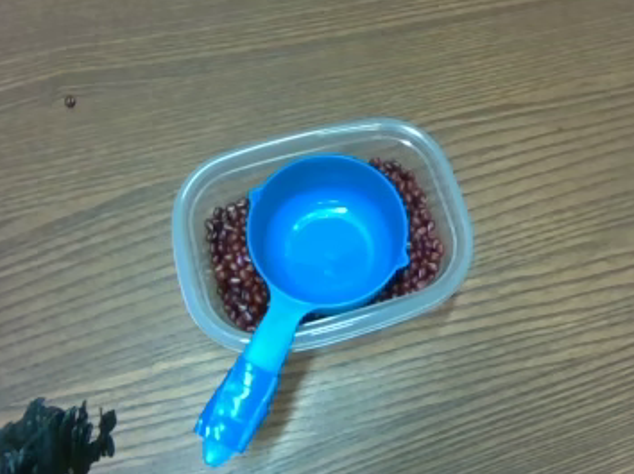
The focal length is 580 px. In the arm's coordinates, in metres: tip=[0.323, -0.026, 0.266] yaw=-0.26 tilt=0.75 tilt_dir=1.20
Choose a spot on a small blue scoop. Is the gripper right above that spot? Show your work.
Small blue scoop: pixel (328, 224)
Where the gripper would land: (333, 428)
Gap right in the image ≈ -0.007 m
Gap up in the image ≈ 0.120 m
Image right, in the arm's axes = (cos(yaw), sin(yaw)) = (cos(-0.26), sin(-0.26)) = (0.966, -0.257)
Image up, in the arm's axes = (-sin(yaw), cos(yaw)) = (0.257, 0.966)
Move = gap right * image right + gap up * image up = -0.007 * (0.966, -0.257) + 0.120 * (0.257, 0.966) = (0.024, 0.118) m
New position = tip + move = (0.323, -0.026) + (0.024, 0.118) = (0.347, 0.092) m
Length of the move = sqrt(0.024^2 + 0.118^2) = 0.120 m
Lined up (within 0.02 m)? 0.120 >= 0.02, so no
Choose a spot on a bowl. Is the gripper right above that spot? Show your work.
Bowl: pixel (368, 138)
Where the gripper would land: (333, 428)
Gap right in the image ≈ 0.014 m
Gap up in the image ≈ 0.163 m
Image right, in the arm's axes = (cos(yaw), sin(yaw)) = (cos(-0.26), sin(-0.26)) = (0.966, -0.257)
Image up, in the arm's axes = (-sin(yaw), cos(yaw)) = (0.257, 0.966)
Move = gap right * image right + gap up * image up = 0.014 * (0.966, -0.257) + 0.163 * (0.257, 0.966) = (0.055, 0.154) m
New position = tip + move = (0.323, -0.026) + (0.055, 0.154) = (0.378, 0.128) m
Length of the move = sqrt(0.055^2 + 0.154^2) = 0.164 m
Lined up (within 0.02 m)? 0.164 >= 0.02, so no
